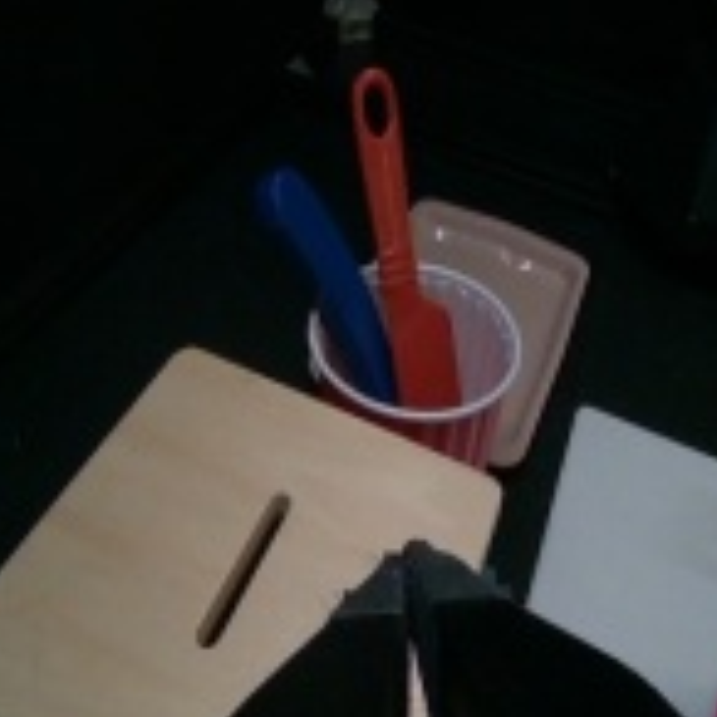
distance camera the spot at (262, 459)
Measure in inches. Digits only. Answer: 11.6
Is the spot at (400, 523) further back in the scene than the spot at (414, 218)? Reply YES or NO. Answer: NO
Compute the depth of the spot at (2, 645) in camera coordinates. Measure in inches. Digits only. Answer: 9.4
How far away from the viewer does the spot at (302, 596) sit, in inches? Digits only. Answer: 10.0
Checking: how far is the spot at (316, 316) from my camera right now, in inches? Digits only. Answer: 14.2
